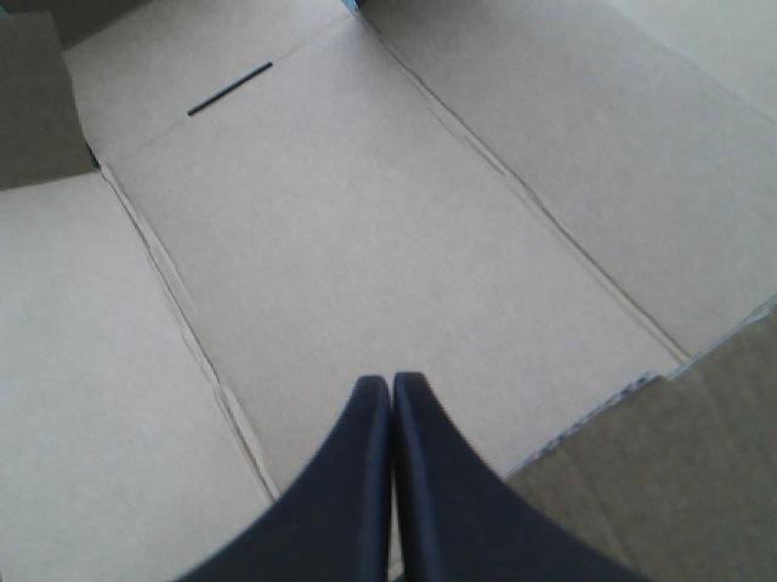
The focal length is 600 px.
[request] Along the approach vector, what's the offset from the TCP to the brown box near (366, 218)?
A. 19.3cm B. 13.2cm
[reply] A. 19.3cm
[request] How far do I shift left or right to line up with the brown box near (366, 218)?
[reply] left by 0.9cm
